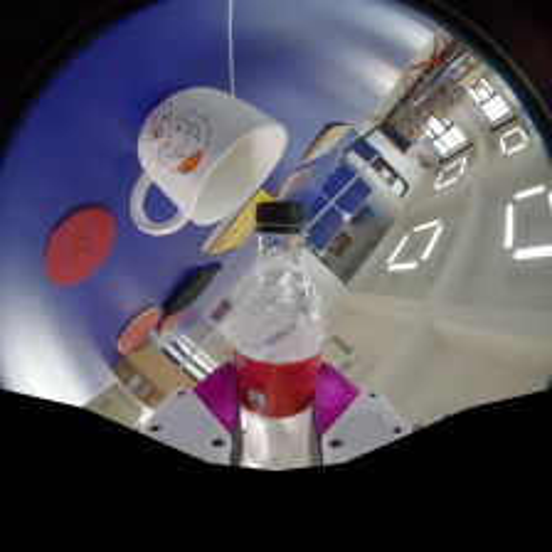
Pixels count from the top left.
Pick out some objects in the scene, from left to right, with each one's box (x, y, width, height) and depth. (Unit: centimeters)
cardboard box: [113, 343, 82, 66]; 50.1 cm
red round coaster: [116, 308, 44, 47]; 42.5 cm
white mug: [131, 89, 157, 148]; 10.3 cm
red round coaster: [158, 308, 29, 30]; 65.2 cm
yellow book: [202, 190, 72, 64]; 52.7 cm

